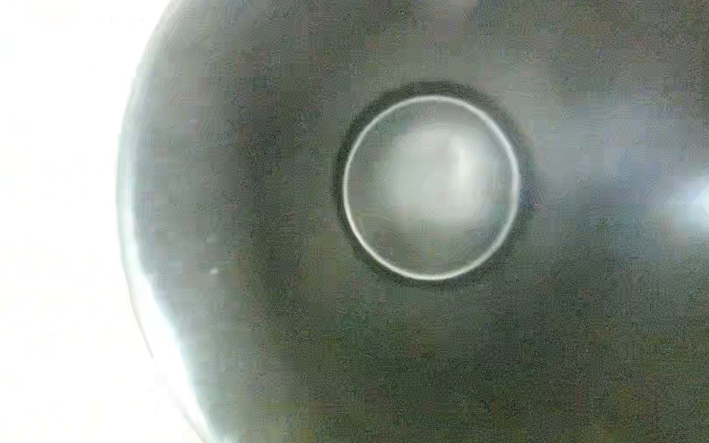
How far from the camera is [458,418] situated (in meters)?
0.07

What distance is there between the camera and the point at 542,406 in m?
0.07

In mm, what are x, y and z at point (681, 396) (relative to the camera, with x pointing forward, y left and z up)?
(59, -67, -34)

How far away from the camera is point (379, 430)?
0.214ft

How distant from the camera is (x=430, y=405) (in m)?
0.07

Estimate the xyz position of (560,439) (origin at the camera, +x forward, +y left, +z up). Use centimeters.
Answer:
(5.9, -4.2, -4.1)

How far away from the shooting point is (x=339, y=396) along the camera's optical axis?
0.227 feet

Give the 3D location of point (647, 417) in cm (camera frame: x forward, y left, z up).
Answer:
(5.8, -5.9, -3.7)

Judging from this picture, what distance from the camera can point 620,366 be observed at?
6.7 centimetres

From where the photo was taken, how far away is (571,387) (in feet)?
0.22

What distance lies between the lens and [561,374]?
0.235 ft

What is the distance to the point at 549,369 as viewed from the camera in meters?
0.07
